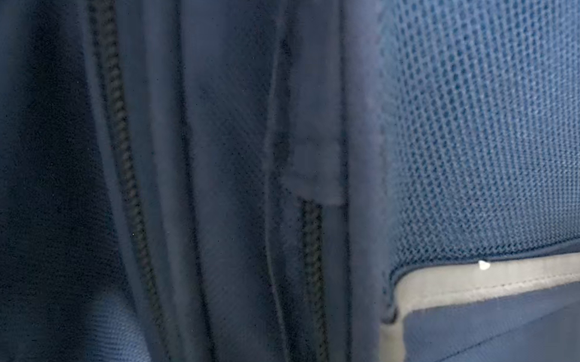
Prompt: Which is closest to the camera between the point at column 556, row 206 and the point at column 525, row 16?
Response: point at column 525, row 16

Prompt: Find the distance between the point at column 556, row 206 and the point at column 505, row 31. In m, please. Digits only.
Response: 0.063

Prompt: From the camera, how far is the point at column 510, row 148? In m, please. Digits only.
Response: 0.087

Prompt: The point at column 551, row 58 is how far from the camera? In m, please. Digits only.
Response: 0.081

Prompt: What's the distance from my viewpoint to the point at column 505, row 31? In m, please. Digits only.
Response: 0.071

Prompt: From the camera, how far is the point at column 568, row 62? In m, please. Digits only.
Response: 0.085

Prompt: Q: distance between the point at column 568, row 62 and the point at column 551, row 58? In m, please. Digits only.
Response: 0.008

